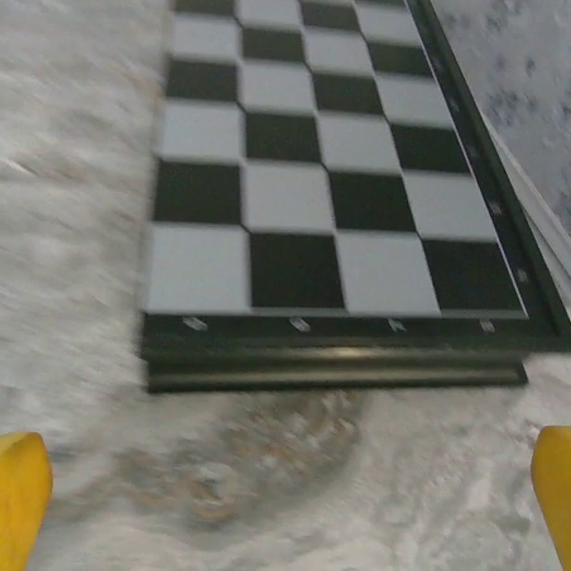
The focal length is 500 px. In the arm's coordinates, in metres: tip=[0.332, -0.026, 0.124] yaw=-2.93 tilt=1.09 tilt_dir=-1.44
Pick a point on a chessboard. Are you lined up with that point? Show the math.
Chessboard: pixel (340, 239)
Where the gripper would land if it went straight down: (244, 536)
Error right in the picture ≈ 0.032 m
Error up in the picture ≈ 0.110 m
Picture right, in the arm's axes = (cos(yaw), sin(yaw)) = (cos(-2.93), sin(-2.93)) = (-0.978, -0.210)
Picture up, in the arm's axes = (-sin(yaw), cos(yaw)) = (0.210, -0.978)
Move = error right × picture right + error up × picture up = 0.032 × (-0.978, -0.210) + 0.110 × (0.210, -0.978) = (-0.008, -0.114) m
New position = tip + move = (0.332, -0.026) + (-0.008, -0.114) = (0.324, -0.140) m
Distance to move = √((-0.008)² + (-0.114)²) = 0.114 m
Lined up (within 0.02 m)? 0.114 ≥ 0.02, so no
